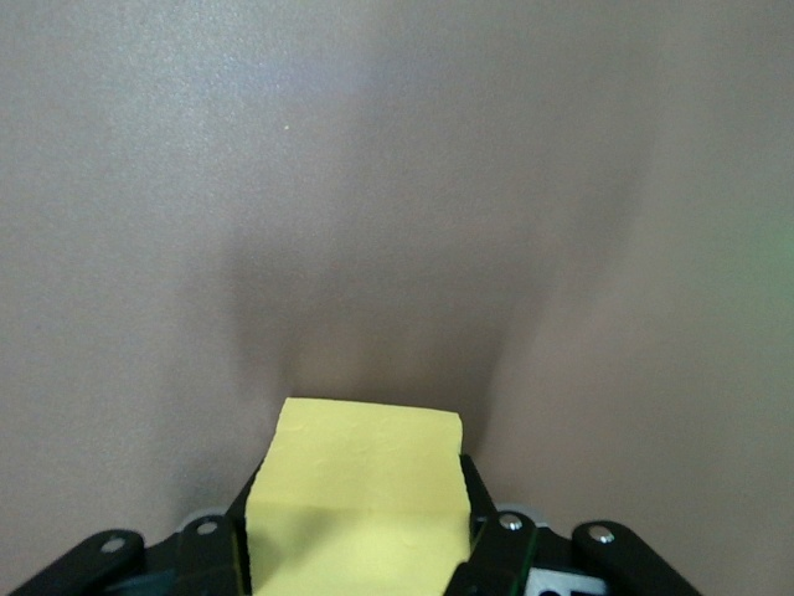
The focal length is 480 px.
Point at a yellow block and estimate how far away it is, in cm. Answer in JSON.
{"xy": [356, 509], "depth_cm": 11.2}
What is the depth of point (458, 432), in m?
0.148
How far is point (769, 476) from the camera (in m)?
0.228
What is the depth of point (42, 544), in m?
0.165
